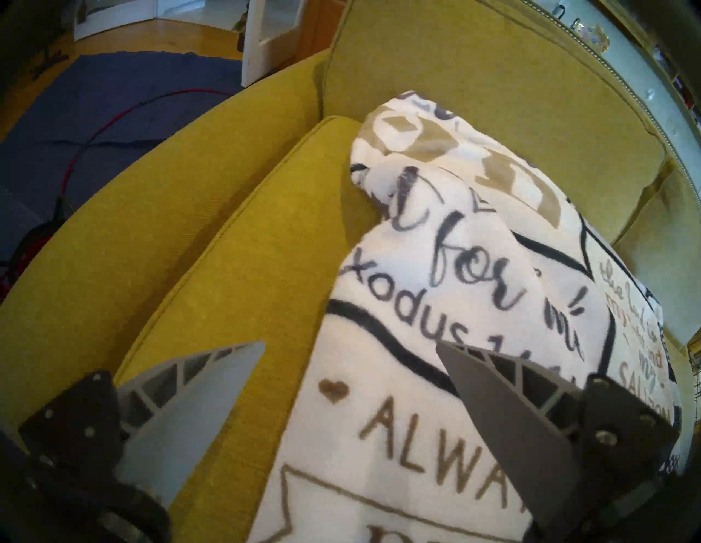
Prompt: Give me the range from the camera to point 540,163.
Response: 36.9 centimetres.

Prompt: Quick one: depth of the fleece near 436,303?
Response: 18.6 centimetres.

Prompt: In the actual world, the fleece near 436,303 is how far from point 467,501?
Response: 12.2 centimetres.

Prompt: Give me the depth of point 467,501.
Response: 12.5 centimetres.

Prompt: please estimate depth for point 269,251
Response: 21.2 centimetres.

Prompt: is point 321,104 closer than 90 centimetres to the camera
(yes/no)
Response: Yes.

